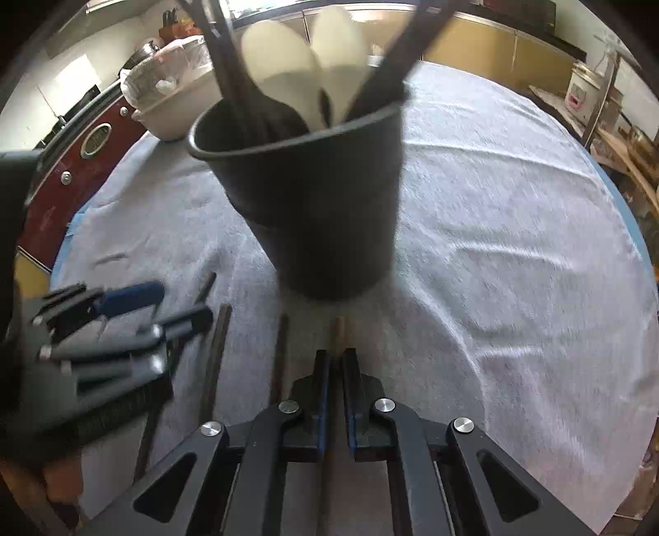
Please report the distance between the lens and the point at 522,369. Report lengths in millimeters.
Looking through the camera, the point at 522,369 is about 108mm away.
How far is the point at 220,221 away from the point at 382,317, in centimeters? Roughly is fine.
As the crow flies, the point at 220,221 to the point at 382,317 is 14cm.
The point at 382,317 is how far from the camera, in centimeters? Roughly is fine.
The depth of the point at 382,317 is 13cm.
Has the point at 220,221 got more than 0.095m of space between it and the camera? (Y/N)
Y.
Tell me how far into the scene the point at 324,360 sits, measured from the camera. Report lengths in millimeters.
The point at 324,360 appears at a camera distance of 111mm.
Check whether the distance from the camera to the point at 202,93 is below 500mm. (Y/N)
Y.
